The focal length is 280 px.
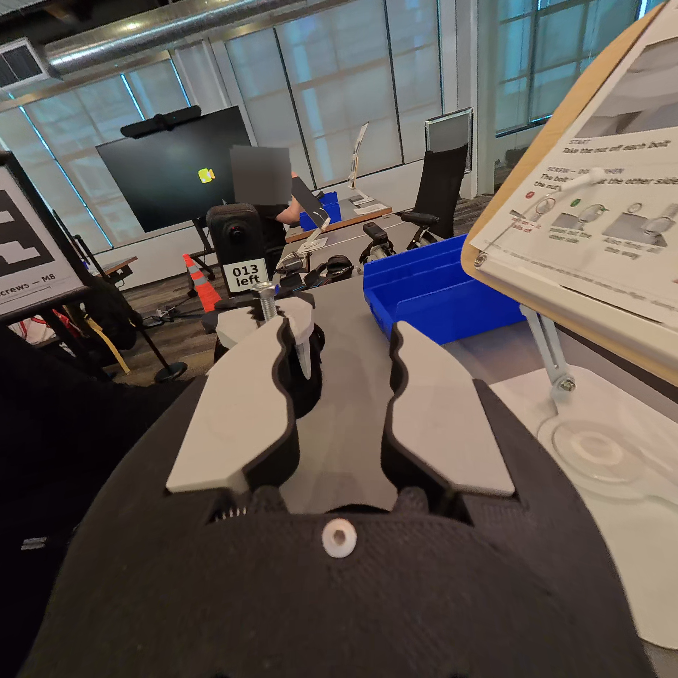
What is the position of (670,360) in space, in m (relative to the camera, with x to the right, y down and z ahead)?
(0.148, 0.010, 0.127)

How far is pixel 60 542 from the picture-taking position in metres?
0.262

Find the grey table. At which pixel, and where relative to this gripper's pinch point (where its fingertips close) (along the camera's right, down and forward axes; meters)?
(348, 311), offset (0.021, -0.053, 0.497)

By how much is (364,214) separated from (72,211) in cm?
522.4

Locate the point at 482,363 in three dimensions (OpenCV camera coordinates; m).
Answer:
(0.201, 0.035, 0.398)

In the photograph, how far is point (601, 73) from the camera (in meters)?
0.241

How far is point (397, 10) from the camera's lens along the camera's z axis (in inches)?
150.26

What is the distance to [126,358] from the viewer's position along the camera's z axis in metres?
2.716

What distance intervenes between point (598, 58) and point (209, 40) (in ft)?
17.364

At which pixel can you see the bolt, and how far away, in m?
[266, 301], 0.158 m

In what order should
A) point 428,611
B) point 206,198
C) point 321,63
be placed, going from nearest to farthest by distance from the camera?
point 428,611 < point 206,198 < point 321,63

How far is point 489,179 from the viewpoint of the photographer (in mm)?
4676

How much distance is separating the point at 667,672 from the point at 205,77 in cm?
555.9

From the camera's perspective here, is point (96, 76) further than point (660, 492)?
Yes

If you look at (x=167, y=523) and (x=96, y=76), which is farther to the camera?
(x=96, y=76)

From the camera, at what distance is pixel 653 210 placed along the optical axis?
0.168 metres

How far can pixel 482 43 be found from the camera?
3846 mm

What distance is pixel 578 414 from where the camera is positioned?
293 mm

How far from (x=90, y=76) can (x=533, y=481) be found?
233.29 inches
